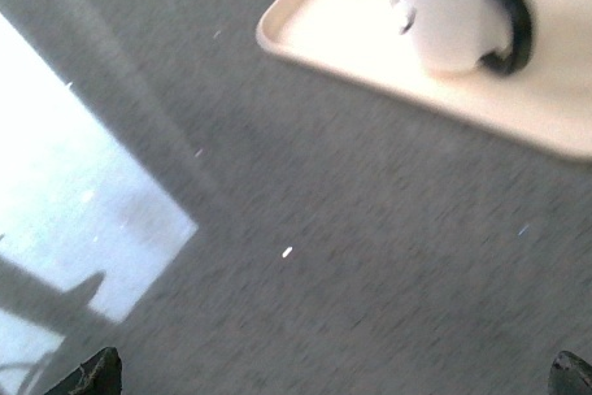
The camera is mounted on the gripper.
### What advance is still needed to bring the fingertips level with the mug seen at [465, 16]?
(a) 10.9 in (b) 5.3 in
a

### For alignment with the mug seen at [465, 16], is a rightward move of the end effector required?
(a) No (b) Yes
b

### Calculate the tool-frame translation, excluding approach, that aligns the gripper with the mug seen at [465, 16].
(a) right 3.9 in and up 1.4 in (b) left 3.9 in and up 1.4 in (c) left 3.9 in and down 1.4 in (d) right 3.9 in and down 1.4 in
a

